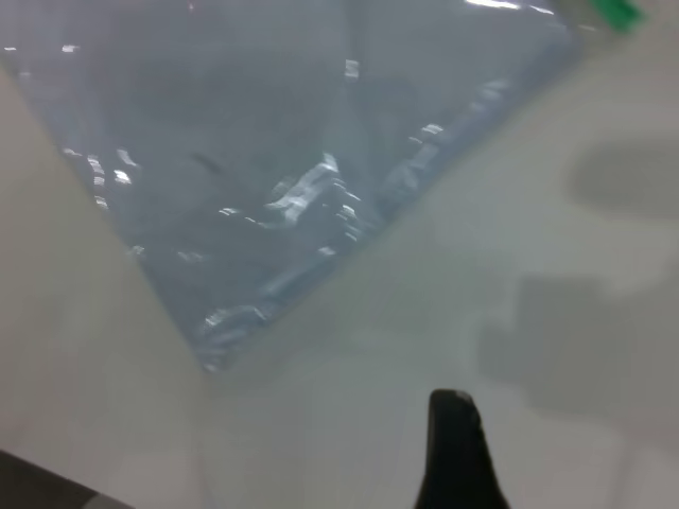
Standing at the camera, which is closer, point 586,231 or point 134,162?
point 586,231

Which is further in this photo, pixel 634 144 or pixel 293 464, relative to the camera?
pixel 293 464

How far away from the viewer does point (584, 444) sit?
27.0 centimetres

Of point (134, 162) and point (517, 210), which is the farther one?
point (134, 162)

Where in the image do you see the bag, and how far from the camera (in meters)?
[288, 139], 0.299 meters

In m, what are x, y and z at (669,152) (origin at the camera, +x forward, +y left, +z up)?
(0.252, -0.130, 0.042)

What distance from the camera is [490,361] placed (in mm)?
279

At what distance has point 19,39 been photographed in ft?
1.116

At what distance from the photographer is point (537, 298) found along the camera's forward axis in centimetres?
27.1

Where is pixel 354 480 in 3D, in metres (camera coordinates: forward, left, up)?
(0.304, -0.010, -0.104)

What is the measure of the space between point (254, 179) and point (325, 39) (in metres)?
0.071

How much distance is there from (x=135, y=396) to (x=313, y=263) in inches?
4.86

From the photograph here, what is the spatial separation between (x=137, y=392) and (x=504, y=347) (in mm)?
189

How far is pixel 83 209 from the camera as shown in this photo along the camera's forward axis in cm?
33.9

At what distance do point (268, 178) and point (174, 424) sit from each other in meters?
0.137

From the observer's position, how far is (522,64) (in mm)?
265

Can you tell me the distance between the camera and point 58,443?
1.177 ft

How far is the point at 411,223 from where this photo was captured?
0.934ft
